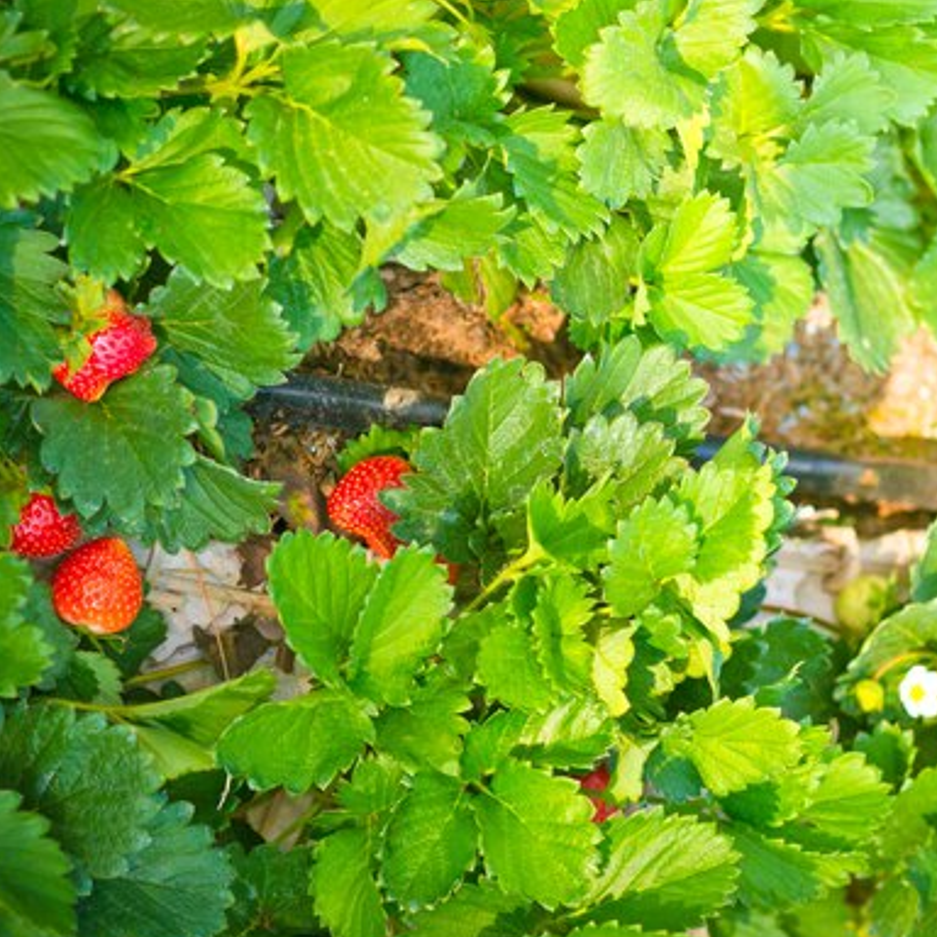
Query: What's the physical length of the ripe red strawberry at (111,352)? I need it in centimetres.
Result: Measured along its longest side, the ripe red strawberry at (111,352) is about 3.6 cm.
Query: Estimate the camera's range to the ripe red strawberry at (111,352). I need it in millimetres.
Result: The ripe red strawberry at (111,352) is at a depth of 703 mm.
